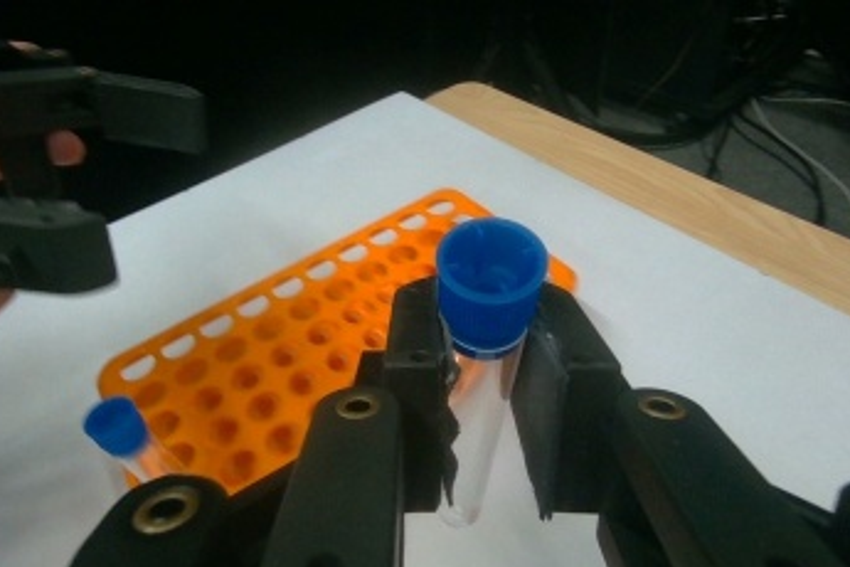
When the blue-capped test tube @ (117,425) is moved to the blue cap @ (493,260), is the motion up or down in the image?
Up

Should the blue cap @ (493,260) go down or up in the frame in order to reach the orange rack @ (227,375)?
Down

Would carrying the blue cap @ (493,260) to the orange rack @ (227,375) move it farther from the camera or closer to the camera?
Farther

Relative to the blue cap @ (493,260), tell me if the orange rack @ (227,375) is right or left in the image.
Left

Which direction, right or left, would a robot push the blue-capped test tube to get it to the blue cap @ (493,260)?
Right

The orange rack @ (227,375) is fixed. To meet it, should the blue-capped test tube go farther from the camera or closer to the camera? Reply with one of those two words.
Farther

